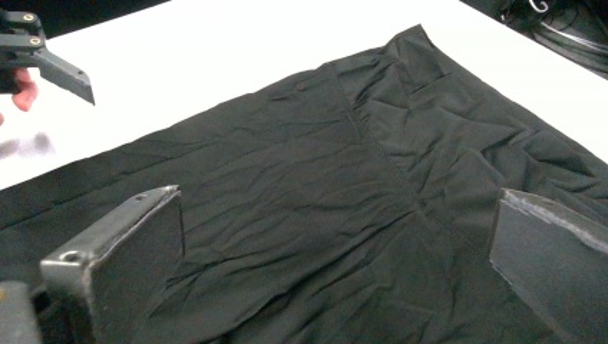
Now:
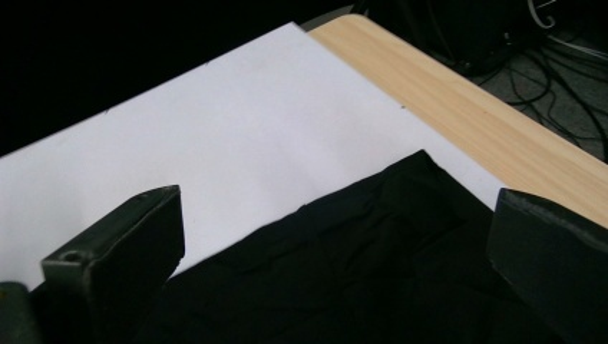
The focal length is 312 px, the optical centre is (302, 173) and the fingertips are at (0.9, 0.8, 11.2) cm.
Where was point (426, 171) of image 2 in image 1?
[422, 37]
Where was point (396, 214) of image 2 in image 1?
[397, 63]
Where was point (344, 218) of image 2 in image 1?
[357, 67]
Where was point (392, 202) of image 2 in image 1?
[395, 56]
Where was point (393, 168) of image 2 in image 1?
[396, 36]
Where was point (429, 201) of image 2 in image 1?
[423, 58]
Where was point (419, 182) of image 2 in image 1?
[416, 45]
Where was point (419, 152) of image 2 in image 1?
[416, 26]
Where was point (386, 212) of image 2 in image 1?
[389, 62]
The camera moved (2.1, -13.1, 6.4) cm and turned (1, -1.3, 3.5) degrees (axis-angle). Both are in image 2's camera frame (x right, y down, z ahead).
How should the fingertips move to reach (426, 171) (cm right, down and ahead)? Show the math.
Match in image 1: (422, 37)
Lens distortion: small
Corrected for the turn = (422, 37) rotated by (-1, 1.3, -3.5) degrees = (421, 35)
Shift in y = 35 - 171 = -136 px
Pixels from centre = 35 - 173 = -138 px
Depth = (focal length × move down - pixels from centre × move ahead) / shift = (312 × (-13.1) - (-138) × 6.4) / (-136) = (-4087.2 - (-883.2)) / (-136) = -3204 / (-136) = 23.6 cm
Right of the camera = (x - centre x) × depth / focal length = (426 - 302) × 23.6 / 312 = 9.4 cm
Down from the camera = (y - centre y) × depth / focal length = (171 - 173) × 23.6 / 312 = -0.2 cm
Offset = (right, down, depth) - fingertips = (9.4, -0.2, 23.6) - (0.9, 0.8, 11.2) = (8.5, -1.0, 12.4) cm
If I closed now, would that point be between the fingertips? no
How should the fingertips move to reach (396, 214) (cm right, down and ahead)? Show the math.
Match in image 1: (397, 63)
Lens distortion: small
Corrected for the turn = (397, 63) rotated by (-1, 1.3, -3.5) degrees = (397, 63)
Shift in y = 63 - 214 = -151 px
Pixels from centre = 63 - 173 = -110 px
Depth = (focal length × move down - pixels from centre × move ahead) / shift = (312 × (-13.1) - (-110) × 6.4) / (-151) = (-4087.2 - (-704)) / (-151) = -3383.2 / (-151) = 22.4 cm
Right of the camera = (x - centre x) × depth / focal length = (396 - 302) × 22.4 / 312 = 6.7 cm
Down from the camera = (y - centre y) × depth / focal length = (214 - 173) × 22.4 / 312 = 2.9 cm
Offset = (right, down, depth) - fingertips = (6.7, 2.9, 22.4) - (0.9, 0.8, 11.2) = (5.8, 2.1, 11.2) cm
If I closed now, would that point be between the fingertips? no
